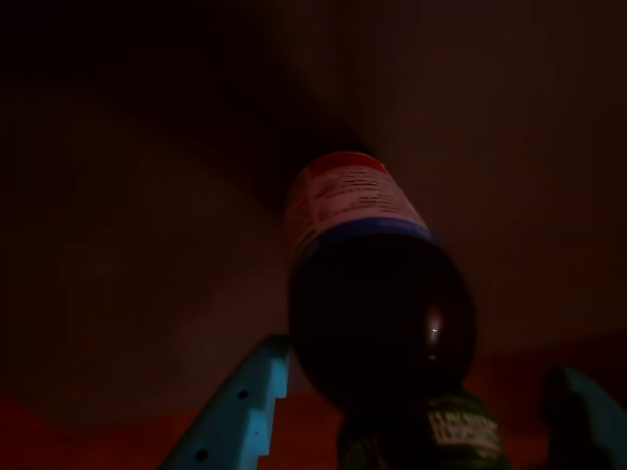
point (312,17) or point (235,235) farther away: point (235,235)
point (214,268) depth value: 0.183 meters
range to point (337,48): 0.122 meters
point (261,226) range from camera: 0.168 meters
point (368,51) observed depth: 0.123 meters
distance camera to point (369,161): 0.140 meters
